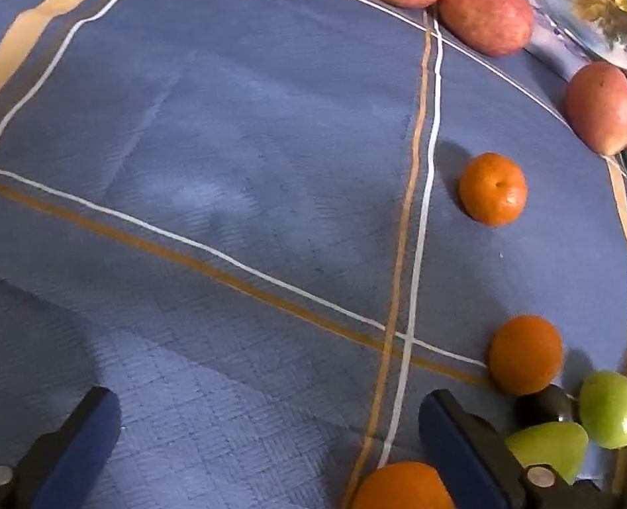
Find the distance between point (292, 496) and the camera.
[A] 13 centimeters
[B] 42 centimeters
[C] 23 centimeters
A
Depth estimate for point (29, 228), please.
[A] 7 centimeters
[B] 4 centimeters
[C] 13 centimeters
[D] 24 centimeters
C
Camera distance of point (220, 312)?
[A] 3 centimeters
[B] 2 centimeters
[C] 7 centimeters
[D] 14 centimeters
D
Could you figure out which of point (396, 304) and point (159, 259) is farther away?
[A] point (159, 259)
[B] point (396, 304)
B
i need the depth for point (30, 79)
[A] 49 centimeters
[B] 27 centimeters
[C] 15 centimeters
C
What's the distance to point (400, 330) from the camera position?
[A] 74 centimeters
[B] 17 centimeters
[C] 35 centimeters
B
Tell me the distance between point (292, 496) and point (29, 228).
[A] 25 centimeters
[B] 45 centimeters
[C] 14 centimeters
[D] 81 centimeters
C
